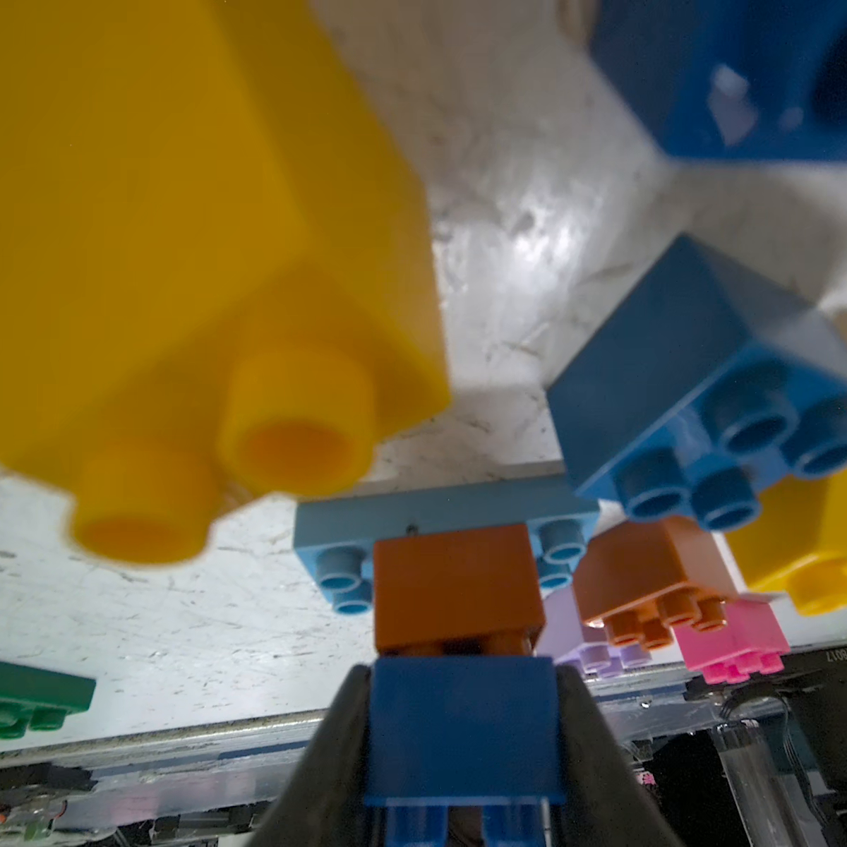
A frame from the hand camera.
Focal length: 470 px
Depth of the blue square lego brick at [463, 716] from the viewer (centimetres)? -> roughly 7.2 cm
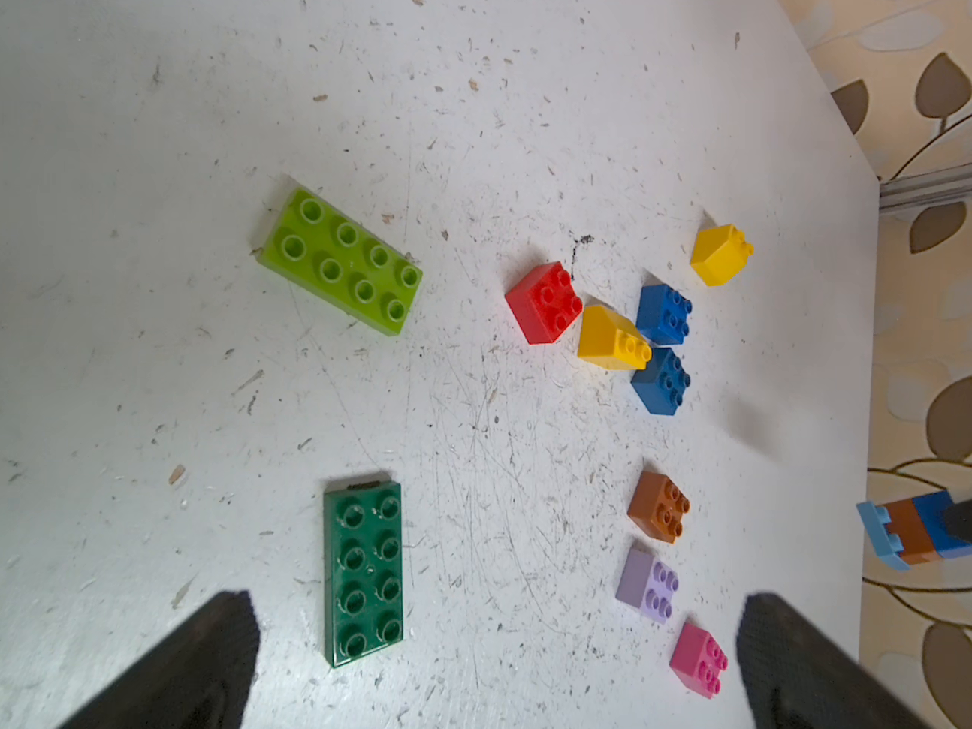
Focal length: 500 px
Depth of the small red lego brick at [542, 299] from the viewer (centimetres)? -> roughly 26.5 cm
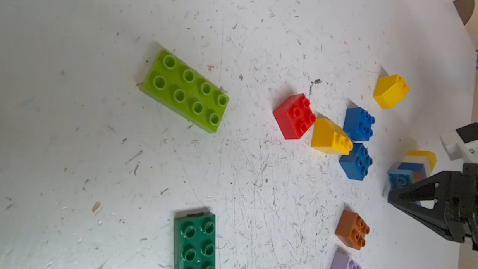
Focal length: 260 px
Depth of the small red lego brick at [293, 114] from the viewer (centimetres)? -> roughly 24.5 cm
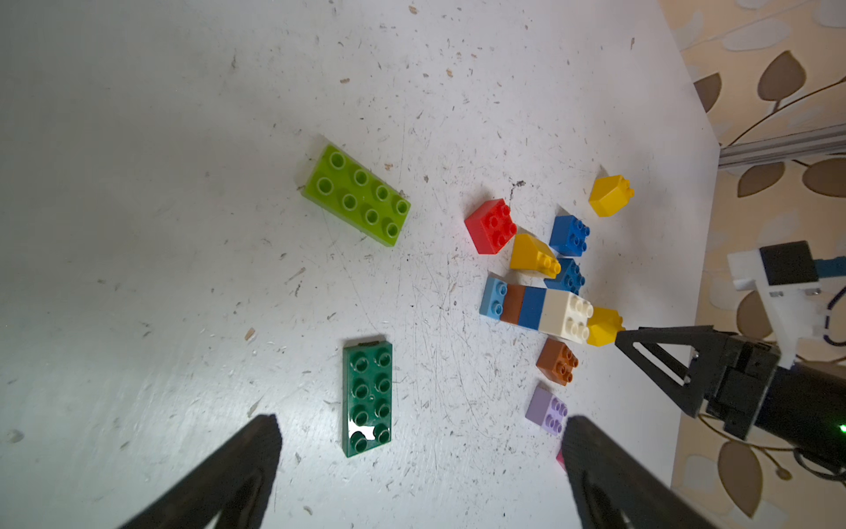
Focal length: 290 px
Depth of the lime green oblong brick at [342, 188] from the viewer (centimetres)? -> roughly 17.5 cm
